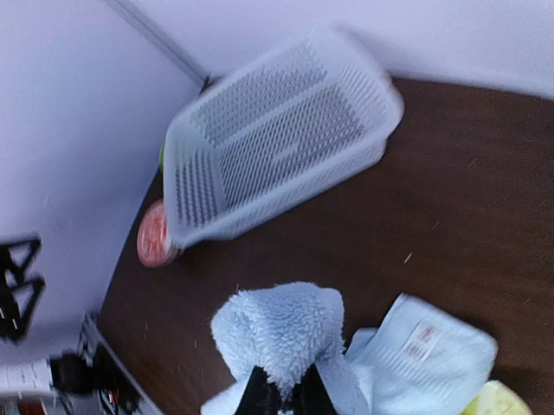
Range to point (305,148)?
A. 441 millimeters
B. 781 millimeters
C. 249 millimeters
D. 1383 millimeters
A. 441 millimeters

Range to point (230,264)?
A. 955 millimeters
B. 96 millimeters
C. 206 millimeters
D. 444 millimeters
D. 444 millimeters

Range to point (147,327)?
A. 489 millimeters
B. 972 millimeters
A. 489 millimeters

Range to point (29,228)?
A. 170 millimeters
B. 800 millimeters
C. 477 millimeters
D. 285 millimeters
C. 477 millimeters

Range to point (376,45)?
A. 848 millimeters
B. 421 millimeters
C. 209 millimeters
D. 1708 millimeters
B. 421 millimeters

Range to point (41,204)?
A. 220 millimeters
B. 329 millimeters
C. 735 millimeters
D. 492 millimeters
D. 492 millimeters

